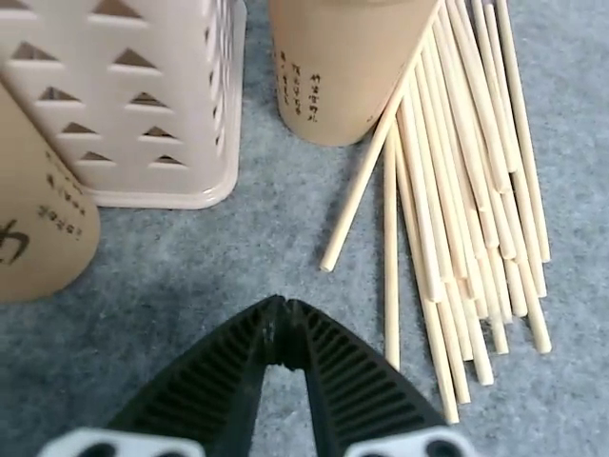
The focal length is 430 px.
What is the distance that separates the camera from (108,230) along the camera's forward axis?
6.84 inches

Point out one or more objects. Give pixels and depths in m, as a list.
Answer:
- cup (343, 67): 0.156 m
- chopsticks (457, 190): 0.196 m
- basket wall (134, 106): 0.130 m

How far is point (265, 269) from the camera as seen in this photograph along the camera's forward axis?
0.570 ft

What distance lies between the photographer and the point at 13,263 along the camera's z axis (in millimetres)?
124

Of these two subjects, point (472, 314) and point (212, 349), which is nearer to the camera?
point (212, 349)

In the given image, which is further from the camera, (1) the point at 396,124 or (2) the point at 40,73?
(1) the point at 396,124

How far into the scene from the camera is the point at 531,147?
0.722 feet

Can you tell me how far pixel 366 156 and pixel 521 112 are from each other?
0.321 ft

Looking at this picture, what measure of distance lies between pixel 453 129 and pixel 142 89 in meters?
0.15

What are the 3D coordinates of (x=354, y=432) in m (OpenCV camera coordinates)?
(0.007, 0.037, 0.079)

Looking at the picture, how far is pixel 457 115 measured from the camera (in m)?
0.22

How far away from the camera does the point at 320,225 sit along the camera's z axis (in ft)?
0.61

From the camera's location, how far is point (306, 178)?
0.646 ft

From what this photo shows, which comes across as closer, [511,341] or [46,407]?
[46,407]

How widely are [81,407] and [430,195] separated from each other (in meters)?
0.16

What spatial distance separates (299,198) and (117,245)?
7.7 cm

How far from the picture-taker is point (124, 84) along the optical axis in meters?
0.12

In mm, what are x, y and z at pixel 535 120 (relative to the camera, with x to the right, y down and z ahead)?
(119, -59, 234)
